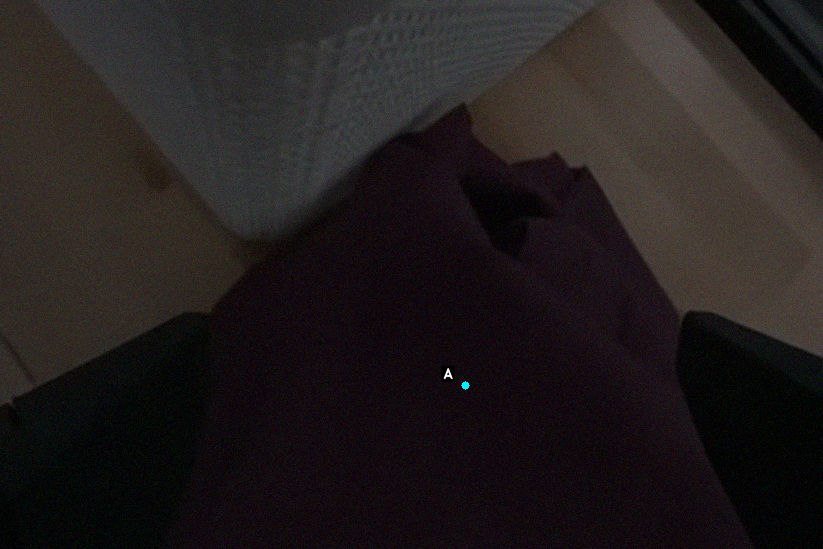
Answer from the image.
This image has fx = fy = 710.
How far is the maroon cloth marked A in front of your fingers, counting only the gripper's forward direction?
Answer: 8.4 centimetres
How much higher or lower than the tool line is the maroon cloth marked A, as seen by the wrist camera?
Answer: down 5.8 centimetres
